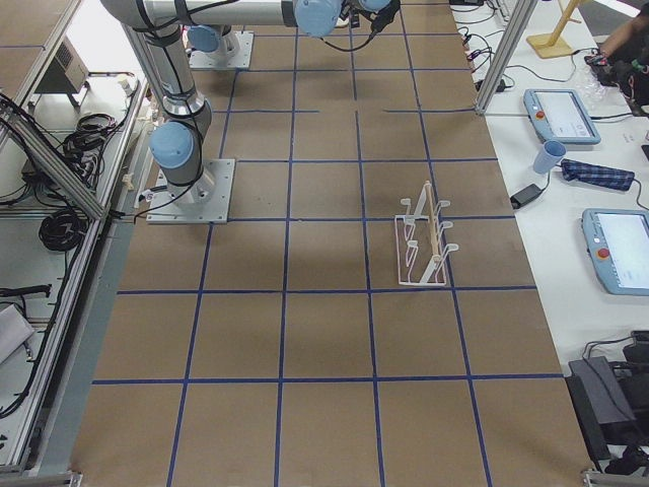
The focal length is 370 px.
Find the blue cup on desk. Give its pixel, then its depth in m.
(551, 152), 1.307 m
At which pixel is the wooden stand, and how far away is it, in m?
(553, 44), 1.705 m
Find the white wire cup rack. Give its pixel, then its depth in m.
(421, 255), 1.117 m
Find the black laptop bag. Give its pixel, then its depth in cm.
(606, 416), 89.4 cm
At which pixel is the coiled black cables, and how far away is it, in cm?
(62, 229), 199.2 cm
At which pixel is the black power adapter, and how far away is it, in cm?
(532, 192), 130.3 cm
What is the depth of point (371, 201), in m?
1.215
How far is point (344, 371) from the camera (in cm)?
95.6
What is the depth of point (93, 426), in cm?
89.4
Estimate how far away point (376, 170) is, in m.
1.277
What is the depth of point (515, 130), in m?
1.470
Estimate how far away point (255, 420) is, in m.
0.903
